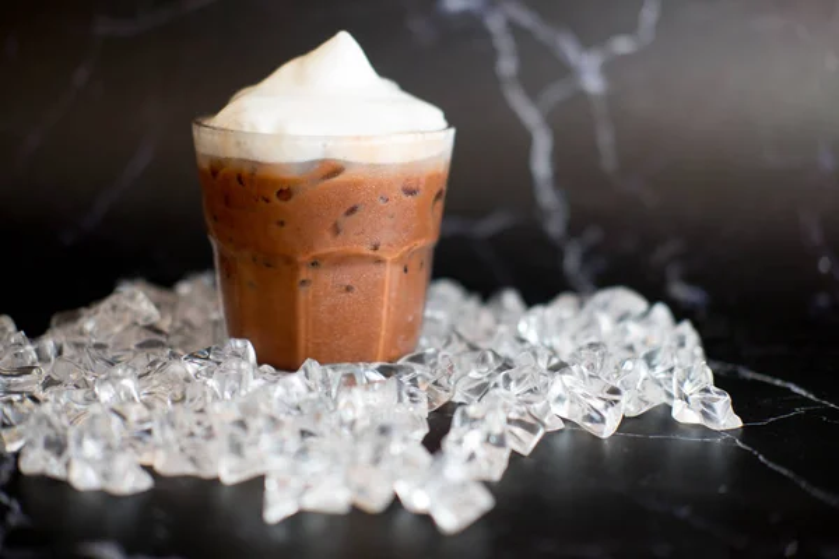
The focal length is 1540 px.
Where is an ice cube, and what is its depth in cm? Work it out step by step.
Position in the image: (587, 403)
Edge pixels: (551, 385), (620, 419)
Span in the image = sqrt((620 - 551)**2 + (419 - 385)**2) = 77 px
Physical span ~ 2.5 cm
Distance from the camera = focal length * physical span / span in the image = 1540 * 2.5 / 77 = 50.0 cm
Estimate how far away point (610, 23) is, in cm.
68.5
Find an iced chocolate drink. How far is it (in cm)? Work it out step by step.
Position in the image: (325, 213)
Edge pixels: (322, 361), (327, 42)
Span in the image = sqrt((327 - 322)**2 + (361 - 42)**2) = 319 px
Physical span ~ 10.9 cm
Distance from the camera = focal length * physical span / span in the image = 1540 * 10.9 / 319 = 52.6 cm
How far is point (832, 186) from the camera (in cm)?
69.3
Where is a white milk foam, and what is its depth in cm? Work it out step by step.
Position in the image: (325, 115)
Edge pixels: (204, 120), (442, 112)
Span in the image = sqrt((442 - 204)**2 + (120 - 112)**2) = 238 px
Physical span ~ 7.9 cm
Distance from the camera = focal length * physical span / span in the image = 1540 * 7.9 / 238 = 51.1 cm
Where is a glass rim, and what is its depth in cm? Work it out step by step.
Position in the image: (320, 137)
Edge pixels: (195, 129), (449, 134)
Span in the image = sqrt((449 - 195)**2 + (134 - 129)**2) = 254 px
Physical span ~ 8.7 cm
Distance from the camera = focal length * physical span / span in the image = 1540 * 8.7 / 254 = 52.7 cm
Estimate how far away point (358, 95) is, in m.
0.519
